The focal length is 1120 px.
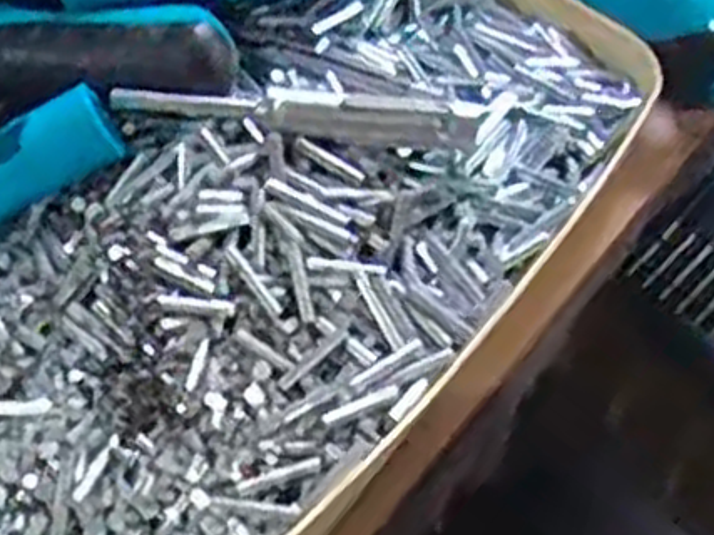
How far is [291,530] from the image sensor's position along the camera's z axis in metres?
0.34

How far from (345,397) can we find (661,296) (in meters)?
0.39

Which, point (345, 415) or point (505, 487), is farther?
point (505, 487)

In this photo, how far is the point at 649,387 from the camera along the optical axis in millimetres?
889

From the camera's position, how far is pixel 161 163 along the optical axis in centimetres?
39.7

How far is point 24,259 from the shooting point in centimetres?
39.8

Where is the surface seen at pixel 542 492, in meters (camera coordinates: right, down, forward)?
(0.096, 0.116, 0.583)

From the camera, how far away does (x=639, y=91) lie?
1.526 ft

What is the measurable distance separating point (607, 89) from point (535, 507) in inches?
9.08

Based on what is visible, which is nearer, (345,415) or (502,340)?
(345,415)

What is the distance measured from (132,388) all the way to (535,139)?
0.18 meters

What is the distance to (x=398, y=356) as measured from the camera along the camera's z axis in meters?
0.37

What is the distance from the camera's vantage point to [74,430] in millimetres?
351

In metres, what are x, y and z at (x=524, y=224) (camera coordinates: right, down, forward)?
(0.061, -0.016, 0.409)

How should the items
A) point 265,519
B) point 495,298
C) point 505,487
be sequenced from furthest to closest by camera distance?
point 505,487
point 495,298
point 265,519

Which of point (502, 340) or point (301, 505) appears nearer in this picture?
point (301, 505)

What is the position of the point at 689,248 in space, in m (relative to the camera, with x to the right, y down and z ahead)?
(0.208, -0.012, 0.705)

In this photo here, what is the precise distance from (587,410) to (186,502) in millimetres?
655

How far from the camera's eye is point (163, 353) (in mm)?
366

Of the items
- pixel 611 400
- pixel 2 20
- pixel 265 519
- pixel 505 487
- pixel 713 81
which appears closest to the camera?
pixel 265 519

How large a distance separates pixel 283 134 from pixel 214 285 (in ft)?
0.20

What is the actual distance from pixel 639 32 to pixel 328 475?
23.8cm

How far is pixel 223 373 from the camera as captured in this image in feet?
1.20
